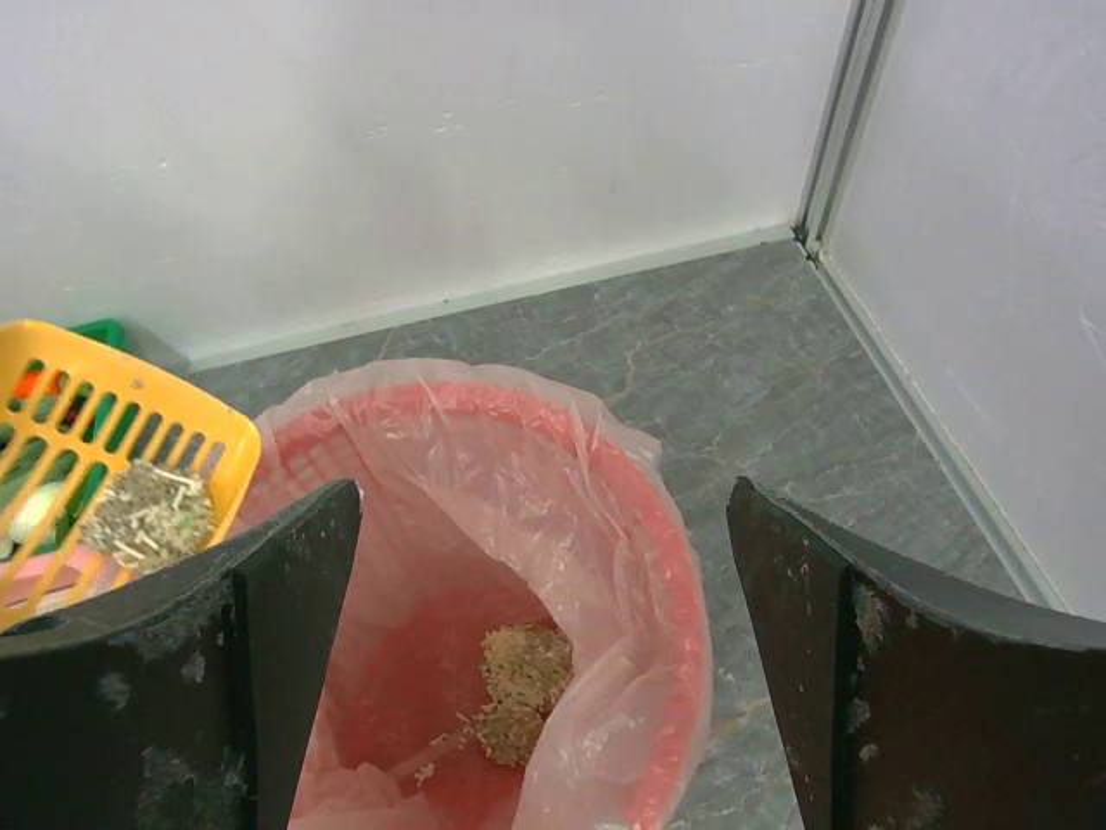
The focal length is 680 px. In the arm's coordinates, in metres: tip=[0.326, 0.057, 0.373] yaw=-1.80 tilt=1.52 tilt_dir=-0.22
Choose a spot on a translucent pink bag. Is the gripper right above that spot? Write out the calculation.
Translucent pink bag: at (521, 509)
Going straight down, the gripper lands at: (587, 685)
Offset right in the picture: about -0.033 m
Offset up in the picture: about 0.101 m
Picture right, in the arm's axes = (cos(yaw), sin(yaw)) = (cos(-1.80), sin(-1.80)) = (-0.227, -0.974)
Picture up, in the arm's axes = (-sin(yaw), cos(yaw)) = (0.974, -0.227)
Move = offset right * picture right + offset up * picture up = -0.033 * (-0.227, -0.974) + 0.101 * (0.974, -0.227) = (0.106, 0.009) m
Goal = tip + move = (0.326, 0.057) + (0.106, 0.009) = (0.432, 0.066) m
Distance to move = sqrt(0.106^2 + 0.009^2) = 0.106 m
Lined up (within 0.02 m)? 0.106 >= 0.02, so no
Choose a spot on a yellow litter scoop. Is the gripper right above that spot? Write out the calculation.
Yellow litter scoop: at (87, 410)
Going straight down, the gripper lands at: (587, 685)
Offset right in the picture: about -0.168 m
Offset up in the picture: about 0.072 m
Picture right, in the arm's axes = (cos(yaw), sin(yaw)) = (cos(-1.80), sin(-1.80)) = (-0.227, -0.974)
Picture up, in the arm's axes = (-sin(yaw), cos(yaw)) = (0.974, -0.227)
Move = offset right * picture right + offset up * picture up = -0.168 * (-0.227, -0.974) + 0.072 * (0.974, -0.227) = (0.108, 0.147) m
Goal = tip + move = (0.326, 0.057) + (0.108, 0.147) = (0.434, 0.204) m
Distance to move = sqrt(0.108^2 + 0.147^2) = 0.182 m
Lined up (within 0.02 m)? 0.182 >= 0.02, so no
